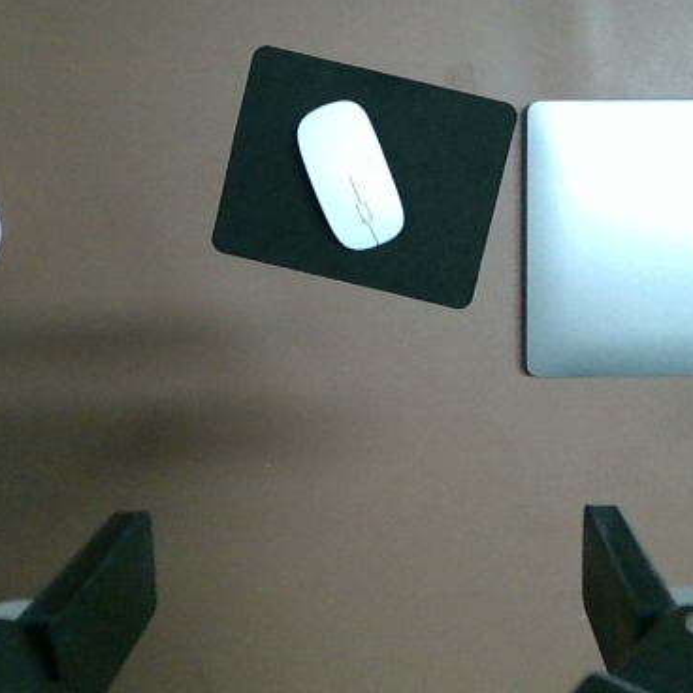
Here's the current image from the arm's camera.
Question: How far into the scene is the white mouse at (351, 179), counting from the camera? Reply in plain English.
Answer: The white mouse at (351, 179) has a depth from the camera of 53.5 cm.

Question: How long is the white mouse at (351, 179) physically? Reply in plain English.
Answer: From one end to the other, the white mouse at (351, 179) is roughly 11.0 cm.

Question: teleop here, will the white mouse at (351, 179) fit between the pads at 10 cm open?
Answer: yes

